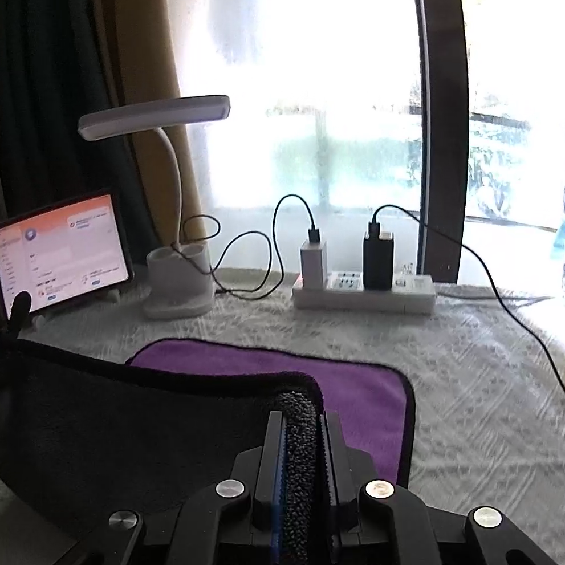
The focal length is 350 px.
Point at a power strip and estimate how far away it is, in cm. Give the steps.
Position in the image: (412, 293)
Endpoints: (292, 289), (435, 295)
Size in the image = sqrt((435 - 292)^2 + (295 - 289)^2) = 143 px
Physical size: about 18.6 cm
Depth = focal length * physical size / size in the image = 350 * 18.6 / 143 = 45.5 cm
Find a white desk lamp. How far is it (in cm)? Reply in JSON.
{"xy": [181, 291], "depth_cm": 48.2}
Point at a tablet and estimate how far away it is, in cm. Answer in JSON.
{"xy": [64, 252], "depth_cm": 46.8}
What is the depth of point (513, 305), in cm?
43.9
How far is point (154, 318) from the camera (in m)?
0.45
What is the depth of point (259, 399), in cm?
14.3
